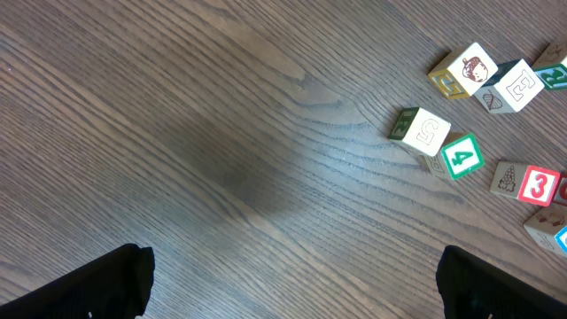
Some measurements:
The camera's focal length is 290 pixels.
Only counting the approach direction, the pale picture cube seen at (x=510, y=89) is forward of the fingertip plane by 15.7 centimeters.
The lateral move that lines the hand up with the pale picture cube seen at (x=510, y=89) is 17.9 centimeters to the right.
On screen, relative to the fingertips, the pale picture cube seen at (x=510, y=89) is higher.
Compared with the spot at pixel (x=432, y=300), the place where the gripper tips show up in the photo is higher.
